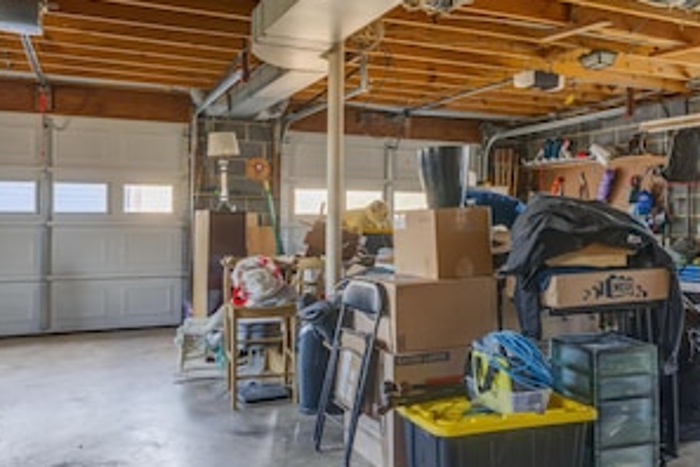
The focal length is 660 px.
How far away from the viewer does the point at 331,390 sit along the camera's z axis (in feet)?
12.5

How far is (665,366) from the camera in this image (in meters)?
3.40

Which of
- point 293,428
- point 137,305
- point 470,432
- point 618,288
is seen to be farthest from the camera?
point 137,305

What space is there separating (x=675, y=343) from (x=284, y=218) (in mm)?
5466

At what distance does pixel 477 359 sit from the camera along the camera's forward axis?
10.1 ft

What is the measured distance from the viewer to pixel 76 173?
7.38 m

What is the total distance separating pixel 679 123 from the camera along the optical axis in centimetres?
661

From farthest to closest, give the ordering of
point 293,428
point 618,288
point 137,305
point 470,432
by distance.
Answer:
1. point 137,305
2. point 293,428
3. point 618,288
4. point 470,432

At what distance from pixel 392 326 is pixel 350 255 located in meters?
2.36

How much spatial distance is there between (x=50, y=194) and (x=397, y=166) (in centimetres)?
417

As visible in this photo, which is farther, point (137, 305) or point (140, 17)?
point (137, 305)

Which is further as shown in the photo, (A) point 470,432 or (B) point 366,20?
(B) point 366,20

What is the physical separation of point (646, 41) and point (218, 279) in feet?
14.0

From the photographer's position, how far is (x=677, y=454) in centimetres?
355

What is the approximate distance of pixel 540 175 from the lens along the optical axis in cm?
903

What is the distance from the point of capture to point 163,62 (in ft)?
20.0

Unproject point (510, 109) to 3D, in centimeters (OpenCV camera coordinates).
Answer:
(208, -161, 840)

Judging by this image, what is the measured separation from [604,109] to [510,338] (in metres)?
5.54

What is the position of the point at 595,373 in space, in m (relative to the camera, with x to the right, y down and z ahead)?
(1.12, 0.63, 2.97)

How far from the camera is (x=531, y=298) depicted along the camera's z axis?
328 cm

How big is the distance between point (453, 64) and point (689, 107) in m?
2.82

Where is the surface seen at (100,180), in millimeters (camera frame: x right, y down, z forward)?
(-2750, -603, 7505)
